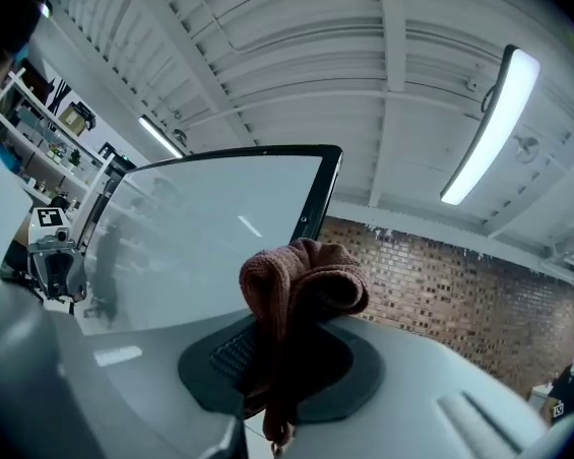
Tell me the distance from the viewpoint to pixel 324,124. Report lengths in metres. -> roughly 1.30 metres
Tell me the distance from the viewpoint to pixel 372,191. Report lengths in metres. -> roughly 1.61 metres
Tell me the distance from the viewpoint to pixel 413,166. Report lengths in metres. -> roughly 1.21 metres
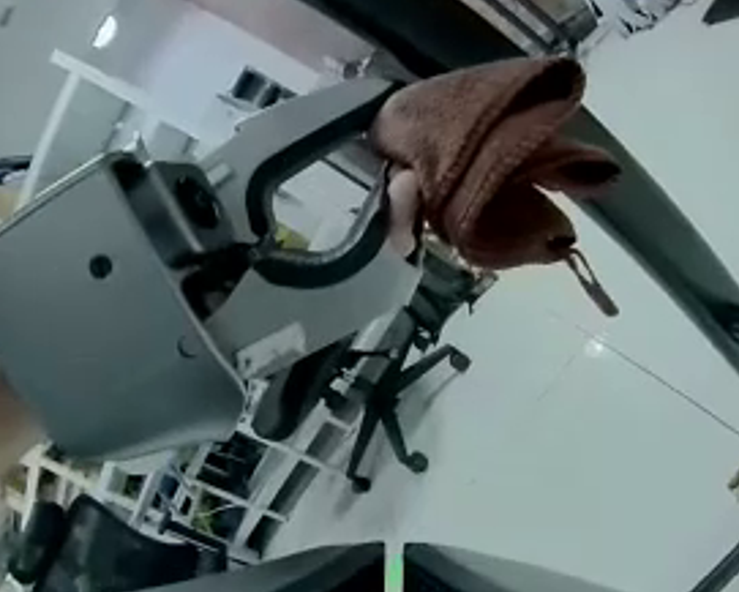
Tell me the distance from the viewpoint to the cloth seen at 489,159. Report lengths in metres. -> roughly 0.11 metres
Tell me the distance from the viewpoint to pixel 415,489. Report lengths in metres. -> roughly 1.11 metres
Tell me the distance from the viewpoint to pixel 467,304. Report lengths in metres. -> roughly 1.50 metres
